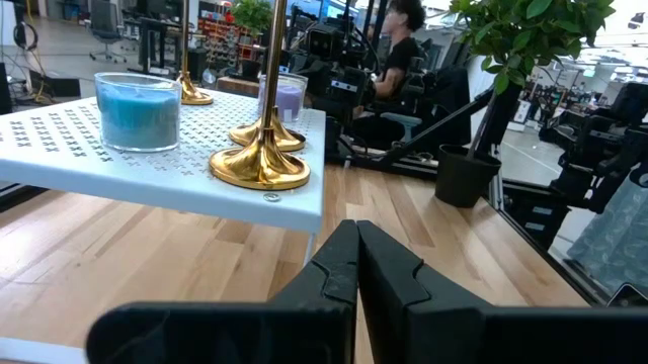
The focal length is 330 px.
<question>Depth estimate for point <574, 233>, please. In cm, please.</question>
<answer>183.9cm.</answer>
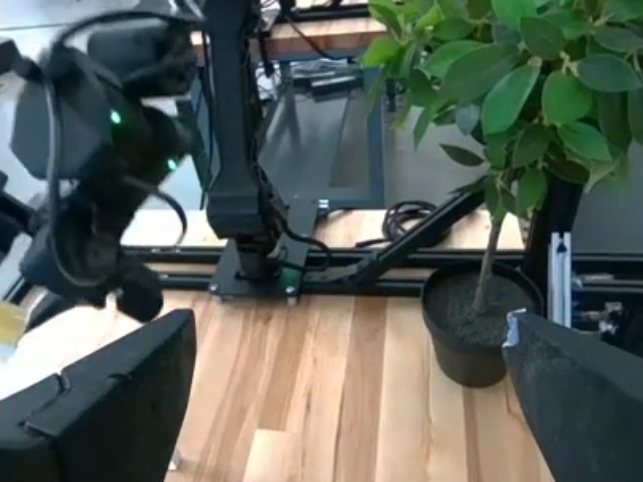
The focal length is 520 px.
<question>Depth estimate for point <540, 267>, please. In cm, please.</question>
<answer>59.9cm.</answer>
